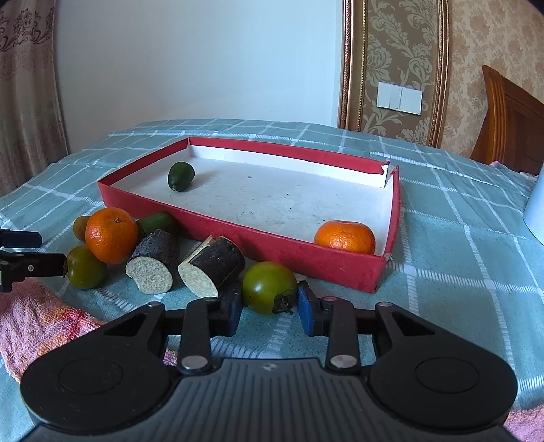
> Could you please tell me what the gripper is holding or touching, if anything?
The black gripper appears to have a round, shiny green object, which looks like a fruit, between its fingertips.
> Between the green tomato at (269, 287) and point (81, 95), how far is it? (in m)
1.248 m
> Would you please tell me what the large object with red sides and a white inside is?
It is an open, shallow tray or box.
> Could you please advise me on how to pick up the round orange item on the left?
Please grasp it gently around its sides with light, even pressure, so that it isn't bruised and doesn't roll away.
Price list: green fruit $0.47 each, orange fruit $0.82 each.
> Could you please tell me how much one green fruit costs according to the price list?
One green fruit costs $0.47.
